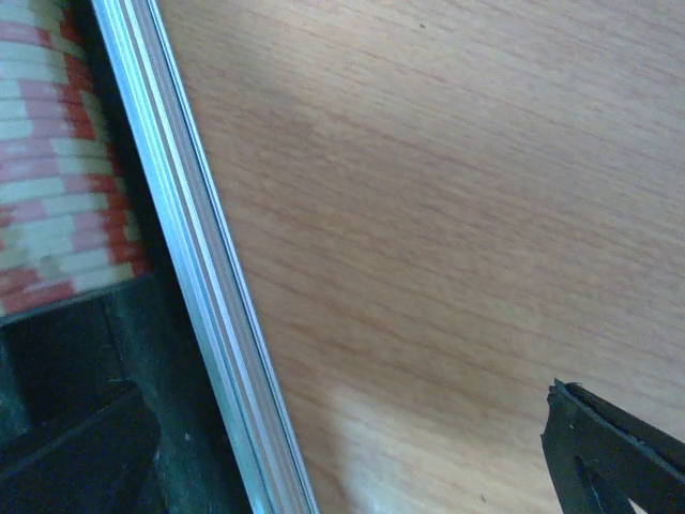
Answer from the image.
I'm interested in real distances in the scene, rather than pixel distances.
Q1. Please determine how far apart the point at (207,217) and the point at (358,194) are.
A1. 4.0 cm

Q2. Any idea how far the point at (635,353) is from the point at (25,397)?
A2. 14.2 cm

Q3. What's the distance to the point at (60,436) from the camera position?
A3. 6.8 cm

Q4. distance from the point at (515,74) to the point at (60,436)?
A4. 12.2 cm

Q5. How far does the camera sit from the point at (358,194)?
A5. 10.6 cm

